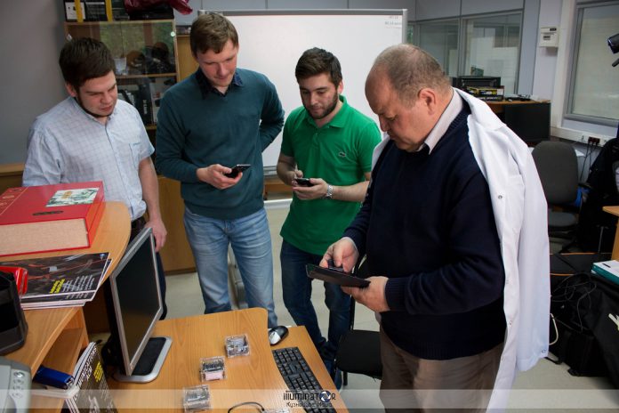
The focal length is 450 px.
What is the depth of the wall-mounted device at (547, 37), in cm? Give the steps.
Edges: (549, 26), (549, 47)
Real size ≈ 22.6 cm
Apparent size = 47 - 26 = 21 px
Depth = focal length · real size / apparent size = 450 · 22.6 / 21 = 484.3 cm
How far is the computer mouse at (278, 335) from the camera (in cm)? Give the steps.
Edges: (268, 332), (288, 332)
Real size ≈ 7.1 cm
Apparent size = 288 - 268 = 20 px
Depth = focal length · real size / apparent size = 450 · 7.1 / 20 = 159.8 cm
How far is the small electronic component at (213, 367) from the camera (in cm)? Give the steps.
Edges: (199, 368), (225, 368)
Real size ≈ 7.2 cm
Apparent size = 225 - 199 = 26 px
Depth = focal length · real size / apparent size = 450 · 7.2 / 26 = 124.6 cm
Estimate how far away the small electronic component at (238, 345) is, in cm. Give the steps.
Edges: (224, 345), (249, 345)
Real size ≈ 7.7 cm
Apparent size = 249 - 224 = 25 px
Depth = focal length · real size / apparent size = 450 · 7.7 / 25 = 138.6 cm
